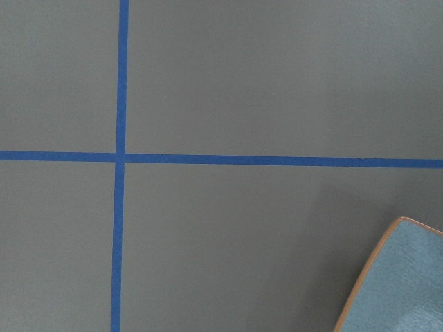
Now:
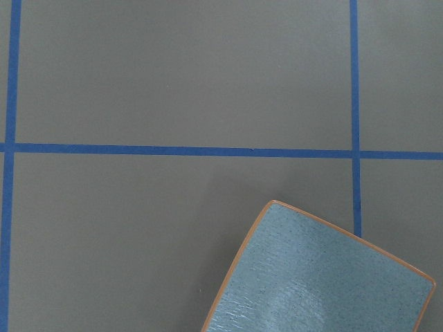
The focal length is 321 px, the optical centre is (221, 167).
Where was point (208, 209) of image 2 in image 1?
[316, 222]
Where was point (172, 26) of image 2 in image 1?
[278, 31]
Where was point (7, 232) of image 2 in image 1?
[118, 242]
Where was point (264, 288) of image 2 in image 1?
[385, 308]
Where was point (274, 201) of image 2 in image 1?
[403, 218]
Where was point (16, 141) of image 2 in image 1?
[126, 151]
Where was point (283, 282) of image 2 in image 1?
[404, 303]
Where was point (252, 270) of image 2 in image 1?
[375, 290]
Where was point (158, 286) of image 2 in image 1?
[265, 300]
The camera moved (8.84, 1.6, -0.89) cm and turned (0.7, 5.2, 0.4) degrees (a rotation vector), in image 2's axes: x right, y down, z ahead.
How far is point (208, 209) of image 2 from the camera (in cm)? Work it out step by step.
In image 1: (316, 222)
Lens distortion: small
Corrected for the turn = (316, 222) rotated by (-0.7, -5.2, -0.4) degrees = (286, 224)
Disparity in x = 286 - 208 = 78 px
Pixels from centre = 286 - 221 = 65 px
Depth = (focal length · move right - pixels from centre · move ahead) / disparity = (321 · 8.84 - 65 · (-0.89)) / 78 = (2837.64 - (-57.85)) / 78 = 2895.49 / 78 = 37.1 cm
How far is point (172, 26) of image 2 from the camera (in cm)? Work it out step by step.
In image 1: (278, 31)
Lens distortion: small
Corrected for the turn = (278, 31) rotated by (-0.7, -5.2, -0.4) degrees = (247, 37)
Disparity in x = 247 - 172 = 75 px
Pixels from centre = 247 - 221 = 26 px
Depth = (focal length · move right - pixels from centre · move ahead) / disparity = (321 · 8.84 - 26 · (-0.89)) / 75 = (2837.64 - (-23.14)) / 75 = 2860.78 / 75 = 38.1 cm
